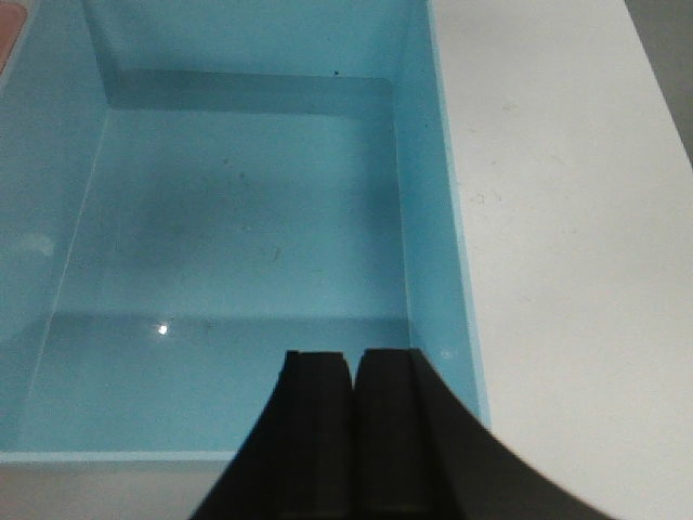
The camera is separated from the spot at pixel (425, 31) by 33.1 centimetres.
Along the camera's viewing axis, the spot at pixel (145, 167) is 38.0 centimetres out.
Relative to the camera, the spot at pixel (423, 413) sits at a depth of 9.0 centimetres.
